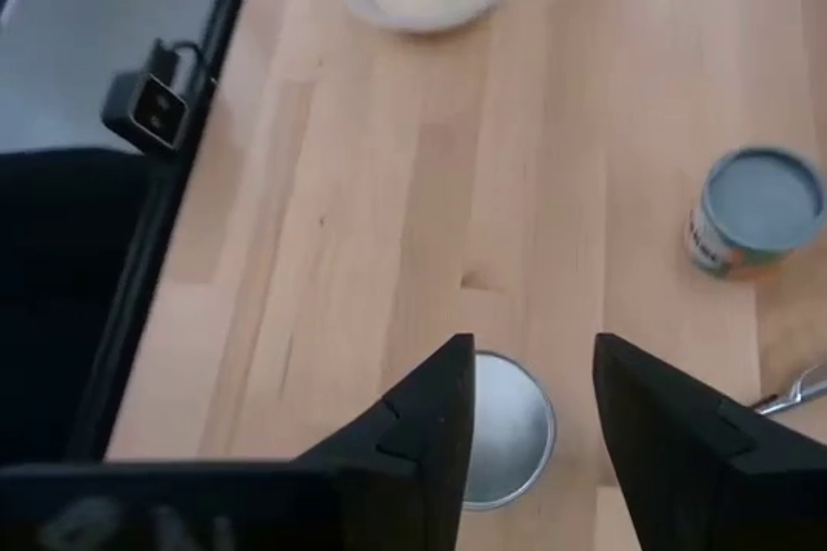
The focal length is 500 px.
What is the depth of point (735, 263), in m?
0.290
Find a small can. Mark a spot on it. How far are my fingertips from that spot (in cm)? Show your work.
Where the fingertips would meet: pixel (535, 364), depth ≈ 10.9 cm
Small can: pixel (758, 217), depth ≈ 27.6 cm
Forward = object depth - fingertip depth = 27.6 - 10.9 = 16.7 cm
Right of the fingertips ≈ 14.0 cm
Down from the fingertips ≈ -5.2 cm
Straight-line distance = √(forward² + right² + down²) = √(16.7² + 14.0² + (-5.2)²) = 22.4 cm
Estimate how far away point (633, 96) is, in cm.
36.8
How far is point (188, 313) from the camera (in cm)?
36.4
